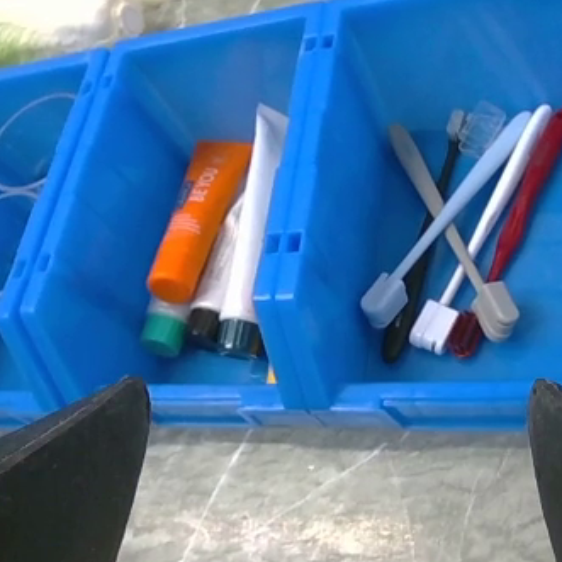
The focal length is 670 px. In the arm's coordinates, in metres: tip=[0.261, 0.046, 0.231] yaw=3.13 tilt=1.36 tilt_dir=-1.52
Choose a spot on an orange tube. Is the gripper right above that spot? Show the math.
Orange tube: at (216, 170)
Spot straight below the gripper: (492, 541)
Offset right in the image ≈ -0.168 m
Offset up in the image ≈ 0.255 m
Image right, in the arm's axes = (cos(yaw), sin(yaw)) = (cos(3.13), sin(3.13)) = (-1.000, 0.012)
Image up, in the arm's axes = (-sin(yaw), cos(yaw)) = (-0.012, -1.000)
Move = offset right × image right + offset up × image up = -0.168 × (-1.000, 0.012) + 0.255 × (-0.012, -1.000) = (0.165, -0.257) m
Goal = tip + move = (0.261, 0.046) + (0.165, -0.257) = (0.426, -0.211) m
Length of the move = √(0.165² + (-0.257)²) = 0.305 m
Lined up (within 0.02 m)? 0.305 ≥ 0.02, so no
